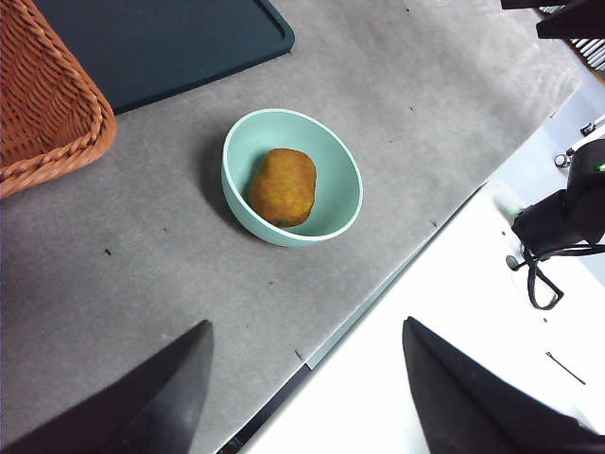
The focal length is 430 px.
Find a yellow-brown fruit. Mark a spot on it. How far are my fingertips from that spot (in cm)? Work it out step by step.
Where the fingertips would meet: pixel (312, 330), depth ≈ 12.3 cm
Yellow-brown fruit: pixel (282, 185), depth ≈ 33.8 cm
Ahead = object depth − fingertip depth = 33.8 − 12.3 = 21.5 cm
Right of the fingertips ≈ -2.3 cm
Down from the fingertips ≈ -6.3 cm
Total distance = √(ahead² + right² + down²) = √(21.5² + (-2.3)² + (-6.3)²) = 22.5 cm
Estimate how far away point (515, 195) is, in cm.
55.2
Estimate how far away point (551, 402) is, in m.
0.425
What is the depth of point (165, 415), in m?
0.090
